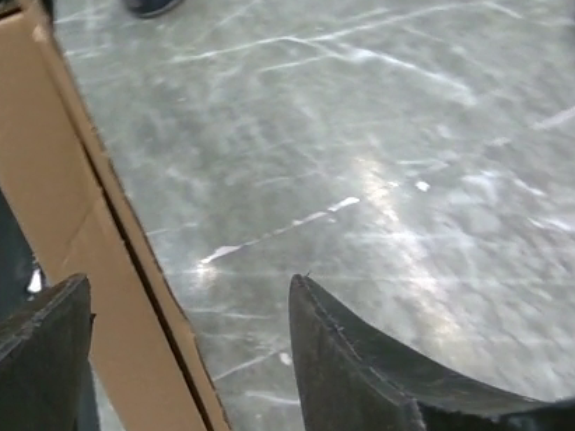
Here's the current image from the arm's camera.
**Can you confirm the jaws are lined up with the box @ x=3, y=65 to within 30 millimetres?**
Nope.

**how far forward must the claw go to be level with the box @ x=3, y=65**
Approximately 60 millimetres.

